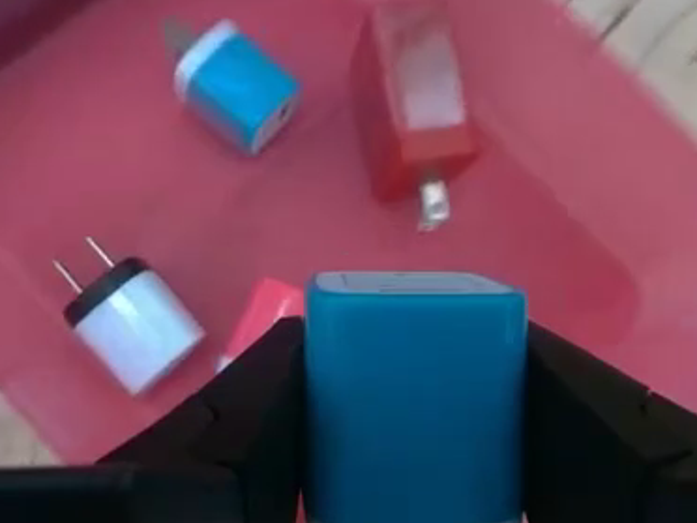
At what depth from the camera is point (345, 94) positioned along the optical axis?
234 millimetres

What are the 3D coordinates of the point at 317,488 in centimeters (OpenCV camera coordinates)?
(-0.4, 3.1, 8.4)

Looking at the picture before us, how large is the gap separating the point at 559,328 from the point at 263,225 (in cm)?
11.9

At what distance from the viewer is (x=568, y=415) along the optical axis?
75 millimetres

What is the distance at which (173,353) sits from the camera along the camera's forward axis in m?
0.187

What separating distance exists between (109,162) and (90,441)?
10.3 centimetres

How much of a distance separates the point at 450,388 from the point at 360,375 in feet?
0.040

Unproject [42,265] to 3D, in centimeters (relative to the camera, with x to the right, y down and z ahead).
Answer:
(-10.8, 0.1, 21.4)

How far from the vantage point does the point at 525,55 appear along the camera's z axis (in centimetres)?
19.7

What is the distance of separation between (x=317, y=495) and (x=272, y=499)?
0.013m

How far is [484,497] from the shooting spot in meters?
0.083

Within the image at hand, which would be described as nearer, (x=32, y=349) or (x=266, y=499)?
(x=266, y=499)

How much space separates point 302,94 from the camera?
0.233 meters

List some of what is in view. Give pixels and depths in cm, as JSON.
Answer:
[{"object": "red block", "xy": [416, 119], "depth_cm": 18.7}, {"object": "blue-white cube", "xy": [233, 83], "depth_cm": 19.5}]

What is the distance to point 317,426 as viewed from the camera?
3.27 inches

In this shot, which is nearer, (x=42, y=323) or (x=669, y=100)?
(x=42, y=323)

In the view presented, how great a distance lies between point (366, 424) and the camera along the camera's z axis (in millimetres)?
82
